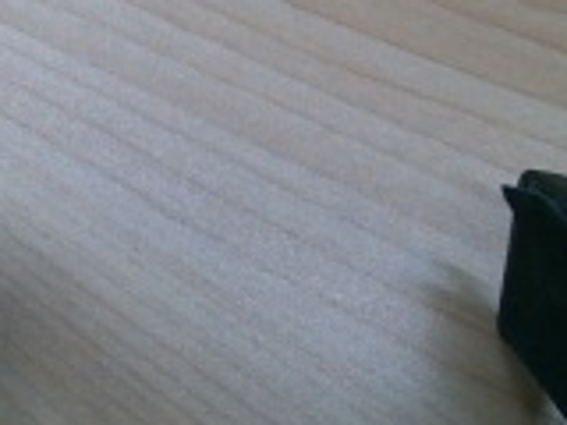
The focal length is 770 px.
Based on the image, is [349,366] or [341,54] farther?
[341,54]

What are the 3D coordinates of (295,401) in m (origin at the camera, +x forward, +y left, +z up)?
(0.141, -0.002, -0.033)

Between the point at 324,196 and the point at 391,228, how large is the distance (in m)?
0.01

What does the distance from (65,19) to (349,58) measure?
6.3cm

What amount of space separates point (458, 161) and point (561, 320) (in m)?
0.07

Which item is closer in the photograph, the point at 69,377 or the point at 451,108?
the point at 69,377

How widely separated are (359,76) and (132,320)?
71mm

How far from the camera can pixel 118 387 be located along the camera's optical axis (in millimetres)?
137

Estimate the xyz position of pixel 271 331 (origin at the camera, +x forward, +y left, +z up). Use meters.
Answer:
(0.145, 0.003, -0.022)

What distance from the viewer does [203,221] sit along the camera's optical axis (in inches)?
5.94

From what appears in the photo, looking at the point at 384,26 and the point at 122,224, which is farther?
the point at 384,26

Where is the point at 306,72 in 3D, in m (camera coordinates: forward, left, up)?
(0.166, -0.004, 0.030)

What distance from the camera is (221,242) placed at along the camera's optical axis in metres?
0.15

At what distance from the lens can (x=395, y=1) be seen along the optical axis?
17.6 centimetres

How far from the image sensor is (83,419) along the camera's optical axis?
13.4 centimetres

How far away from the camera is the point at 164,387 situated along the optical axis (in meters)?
0.14

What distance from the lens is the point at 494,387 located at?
0.15m

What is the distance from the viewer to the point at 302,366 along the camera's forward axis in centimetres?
14.3

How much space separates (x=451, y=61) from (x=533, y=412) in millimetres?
73

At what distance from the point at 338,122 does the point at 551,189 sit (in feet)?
0.22

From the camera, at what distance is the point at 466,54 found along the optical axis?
0.567ft
